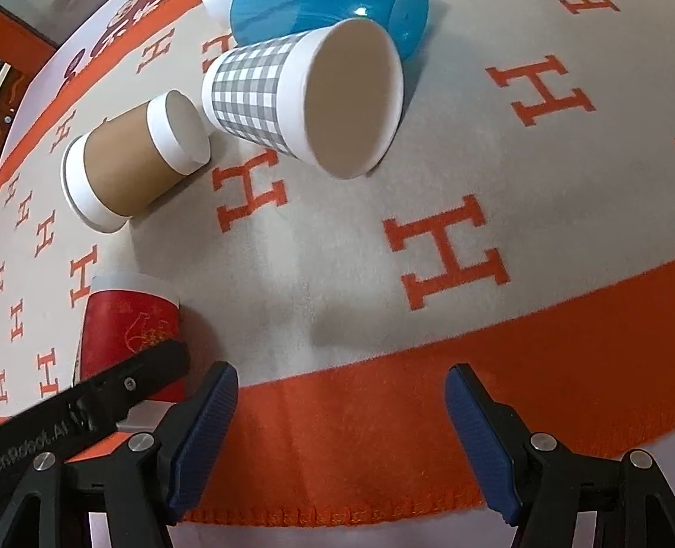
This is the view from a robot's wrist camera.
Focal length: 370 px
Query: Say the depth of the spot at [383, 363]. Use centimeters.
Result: Approximately 15.8 centimeters
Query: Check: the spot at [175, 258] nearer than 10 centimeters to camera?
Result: No
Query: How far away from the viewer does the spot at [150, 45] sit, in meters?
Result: Approximately 0.308 meters
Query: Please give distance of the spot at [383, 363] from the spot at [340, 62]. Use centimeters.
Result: Approximately 13.1 centimeters
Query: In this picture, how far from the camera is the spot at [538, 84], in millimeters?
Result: Approximately 158 millimeters
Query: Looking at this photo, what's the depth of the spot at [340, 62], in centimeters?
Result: Approximately 13.0 centimeters
